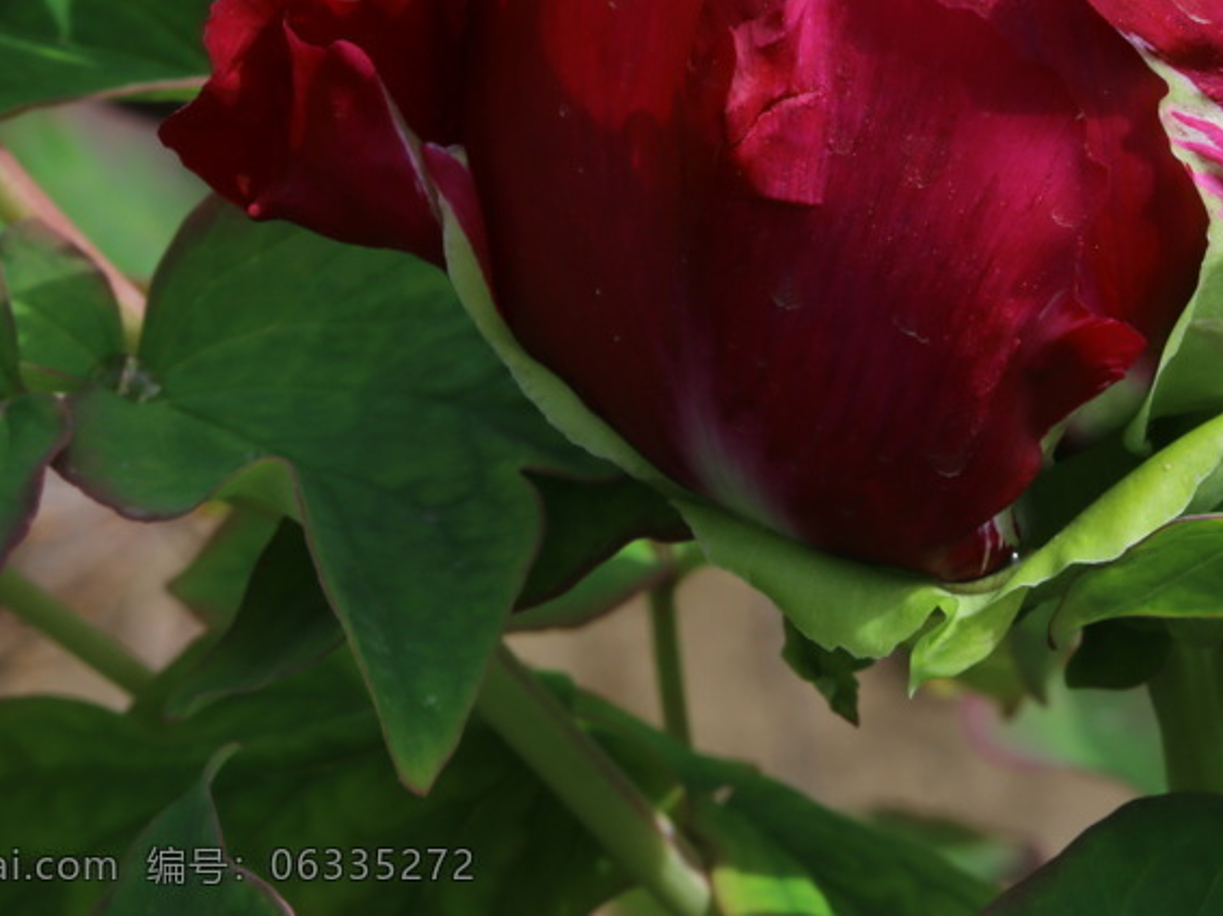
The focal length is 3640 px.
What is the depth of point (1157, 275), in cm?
22.1
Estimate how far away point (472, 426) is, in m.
0.24
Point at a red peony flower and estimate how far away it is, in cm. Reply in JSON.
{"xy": [899, 9], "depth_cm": 21.4}
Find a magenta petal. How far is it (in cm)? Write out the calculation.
Location: (876, 294)
Opposite edges: (865, 554), (938, 5)
Apparent size = √((938 − 865)² + (554 − 5)²) = 554 px
Actual size ≈ 3.3 cm
Distance from the camera = focal length × actual size ÷ apparent size = 3640 × 3.3 ÷ 554 = 21.7 cm
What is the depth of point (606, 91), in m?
0.22
